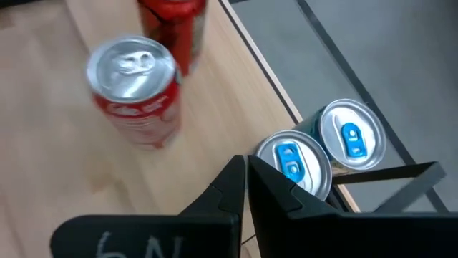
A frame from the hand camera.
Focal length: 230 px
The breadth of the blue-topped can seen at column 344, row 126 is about 5.3 cm.
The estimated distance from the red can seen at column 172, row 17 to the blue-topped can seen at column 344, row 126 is 16.1 cm.
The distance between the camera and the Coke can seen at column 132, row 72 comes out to 15.5 cm.
